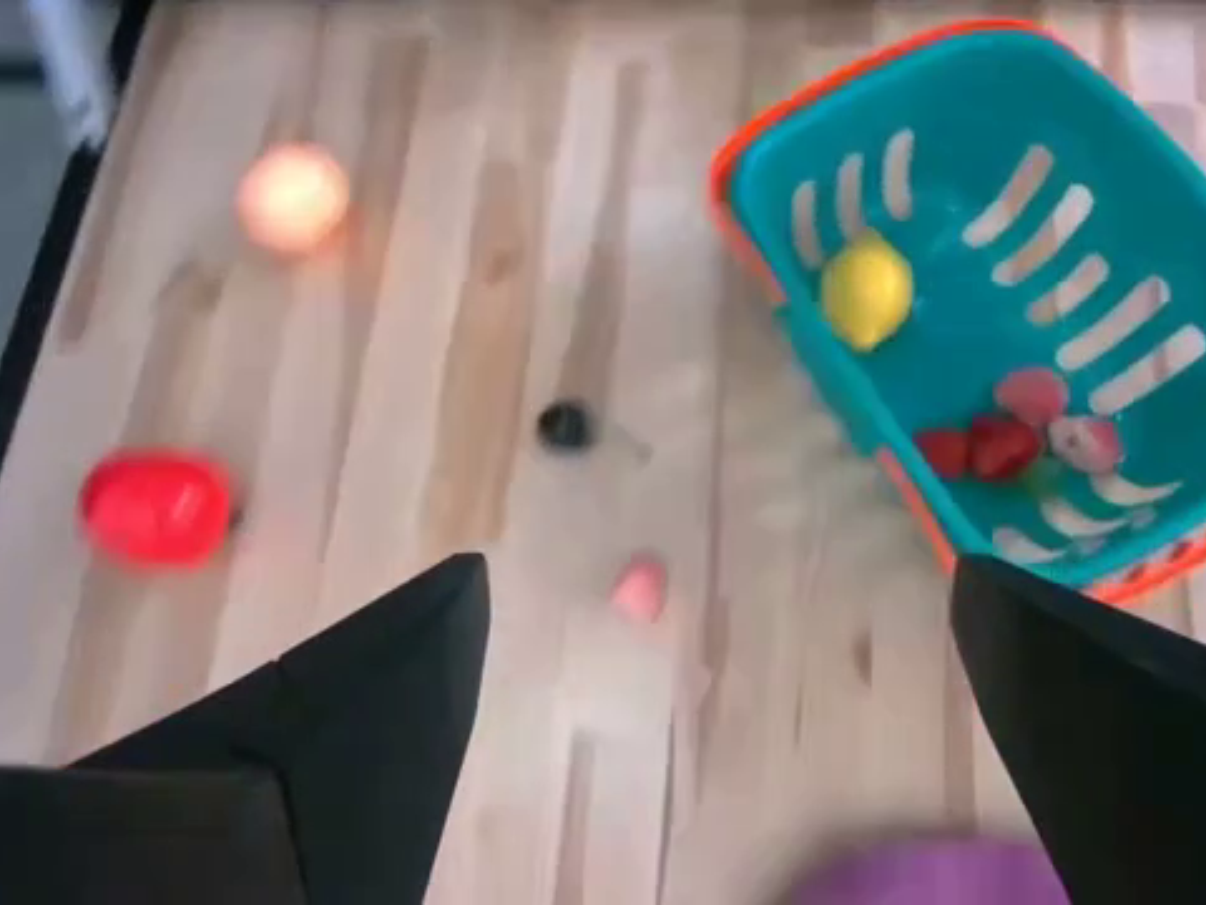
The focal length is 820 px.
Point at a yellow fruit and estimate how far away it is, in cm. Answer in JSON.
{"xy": [865, 287], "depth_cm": 37.4}
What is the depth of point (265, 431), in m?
0.419
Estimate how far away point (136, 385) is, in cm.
43.2
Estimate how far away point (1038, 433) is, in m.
0.385
